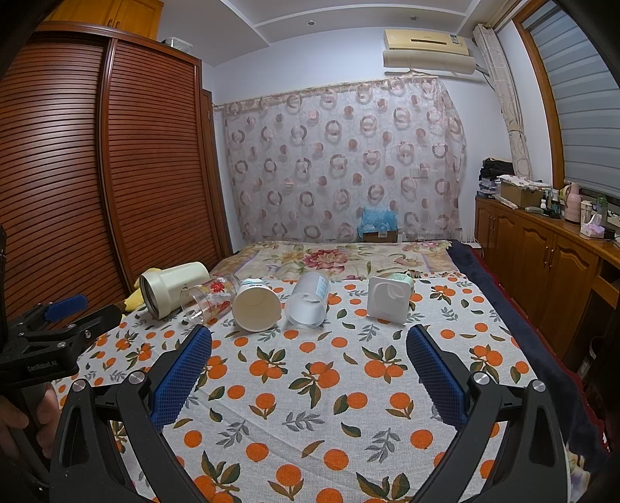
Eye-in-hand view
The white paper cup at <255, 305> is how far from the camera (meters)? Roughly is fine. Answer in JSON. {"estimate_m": 0.33}
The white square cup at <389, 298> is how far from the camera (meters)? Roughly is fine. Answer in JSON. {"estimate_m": 0.32}
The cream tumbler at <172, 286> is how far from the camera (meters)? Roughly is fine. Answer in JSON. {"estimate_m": 0.38}
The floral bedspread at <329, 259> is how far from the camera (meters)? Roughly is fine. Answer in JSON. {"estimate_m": 1.34}
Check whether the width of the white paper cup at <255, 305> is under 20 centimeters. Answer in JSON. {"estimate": true}
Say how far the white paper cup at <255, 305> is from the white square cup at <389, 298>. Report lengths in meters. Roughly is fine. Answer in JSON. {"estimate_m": 0.19}
